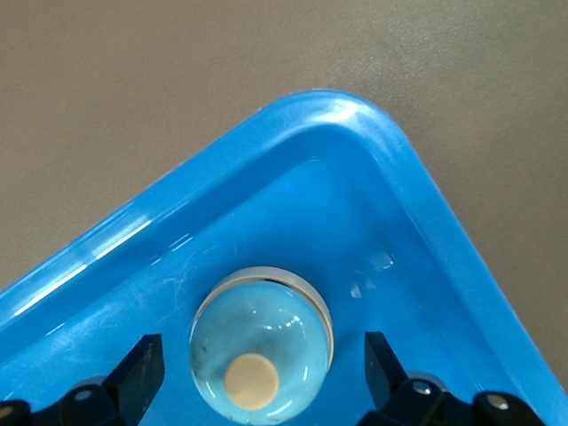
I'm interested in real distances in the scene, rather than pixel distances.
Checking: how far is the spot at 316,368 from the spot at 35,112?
174 millimetres
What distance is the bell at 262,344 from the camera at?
128 millimetres
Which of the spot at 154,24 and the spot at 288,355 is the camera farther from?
the spot at 154,24
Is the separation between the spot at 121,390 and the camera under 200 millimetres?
yep
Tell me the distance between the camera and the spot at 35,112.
163 millimetres
